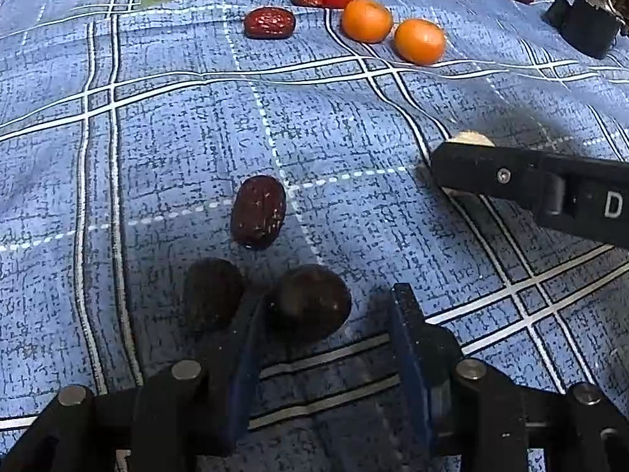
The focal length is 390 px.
Prompt: If someone meant to list the dark date at pixel <258, 209> and the tomato at pixel <368, 22> from right to left but mistakenly went left to right, which would they name first, the dark date at pixel <258, 209> or the tomato at pixel <368, 22>?
Response: the dark date

Prompt: If the red date at pixel <268, 22> slid steadily rightward across the picture while the tomato at pixel <368, 22> stayed put, would their side-to-side gap shrink at first?
Response: yes

Prompt: Would the tomato at pixel <368, 22> need a longer hook than the dark date at pixel <258, 209> to pull it in to the camera?
Response: yes

Prompt: Rebuilding this photo as paper cutout layers, should the tomato at pixel <368, 22> be placed behind the dark date at pixel <258, 209>?
Response: yes

